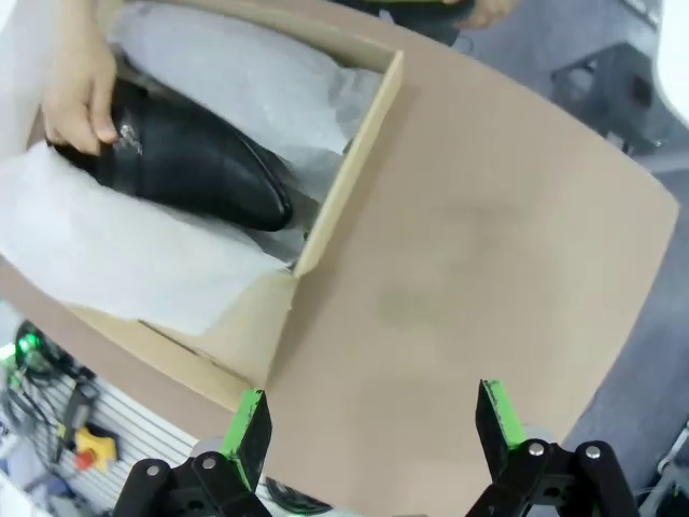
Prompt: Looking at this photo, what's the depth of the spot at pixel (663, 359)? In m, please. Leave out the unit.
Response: 1.100

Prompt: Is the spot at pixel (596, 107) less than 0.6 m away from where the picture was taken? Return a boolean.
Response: False

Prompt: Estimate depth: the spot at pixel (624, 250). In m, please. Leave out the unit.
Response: 0.360

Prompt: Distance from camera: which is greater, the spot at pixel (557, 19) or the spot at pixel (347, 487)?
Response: spot at pixel (557, 19)

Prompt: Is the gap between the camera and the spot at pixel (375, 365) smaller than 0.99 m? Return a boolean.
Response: True

